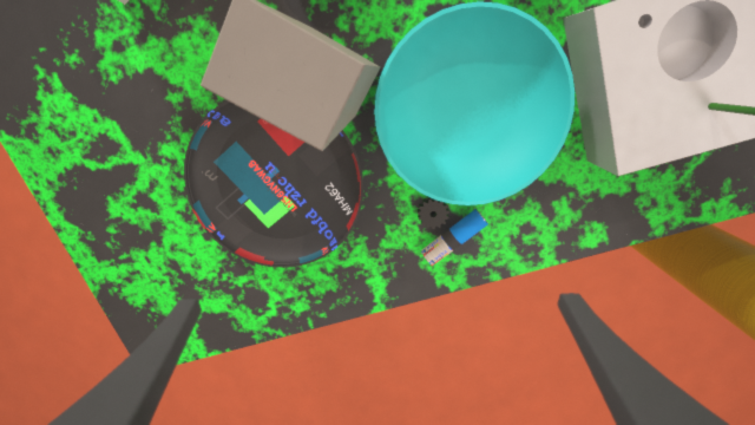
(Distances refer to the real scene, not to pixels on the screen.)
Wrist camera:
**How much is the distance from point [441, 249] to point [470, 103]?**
Roughly 5.2 inches.

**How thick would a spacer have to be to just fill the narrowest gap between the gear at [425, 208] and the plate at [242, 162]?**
Roughly 2.1 inches.

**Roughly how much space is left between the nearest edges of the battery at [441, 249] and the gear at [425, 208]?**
Roughly 0.3 inches.

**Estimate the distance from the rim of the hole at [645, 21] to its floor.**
Roughly 0.4 inches.

